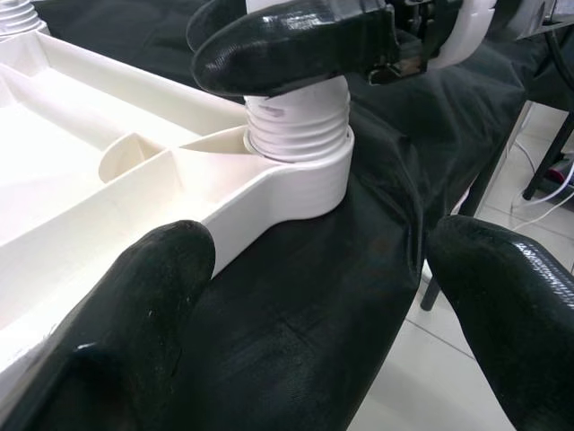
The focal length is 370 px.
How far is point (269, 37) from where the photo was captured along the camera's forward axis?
0.394 feet

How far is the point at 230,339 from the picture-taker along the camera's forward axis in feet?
0.461

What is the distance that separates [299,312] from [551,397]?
9.8 cm

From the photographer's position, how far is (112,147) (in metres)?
0.188

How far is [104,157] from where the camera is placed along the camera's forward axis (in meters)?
0.183

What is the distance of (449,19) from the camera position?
0.428 feet

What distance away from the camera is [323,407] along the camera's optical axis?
124 millimetres

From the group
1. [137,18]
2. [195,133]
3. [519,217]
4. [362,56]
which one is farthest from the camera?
[519,217]

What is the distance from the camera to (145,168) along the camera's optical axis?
17.0 centimetres

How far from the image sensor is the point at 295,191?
6.98 inches

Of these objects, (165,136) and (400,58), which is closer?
(400,58)

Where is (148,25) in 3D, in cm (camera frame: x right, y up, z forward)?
(-14.2, 19.1, 35.4)

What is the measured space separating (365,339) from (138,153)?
5.97 inches

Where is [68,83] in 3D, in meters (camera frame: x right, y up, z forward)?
(-0.183, 0.111, 0.294)

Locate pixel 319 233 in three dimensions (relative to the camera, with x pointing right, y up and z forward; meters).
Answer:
(0.014, -0.008, 0.181)

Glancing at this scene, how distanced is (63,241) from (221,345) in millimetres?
78

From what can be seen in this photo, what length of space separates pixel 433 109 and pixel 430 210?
0.292 feet

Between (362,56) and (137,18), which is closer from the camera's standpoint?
(362,56)

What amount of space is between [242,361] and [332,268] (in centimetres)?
5.7

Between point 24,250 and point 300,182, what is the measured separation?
0.383ft

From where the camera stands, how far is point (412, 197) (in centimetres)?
19.4

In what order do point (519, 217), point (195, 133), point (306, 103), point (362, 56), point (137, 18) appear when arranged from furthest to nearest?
point (519, 217) > point (137, 18) > point (195, 133) > point (306, 103) > point (362, 56)

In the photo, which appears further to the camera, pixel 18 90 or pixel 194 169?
pixel 18 90
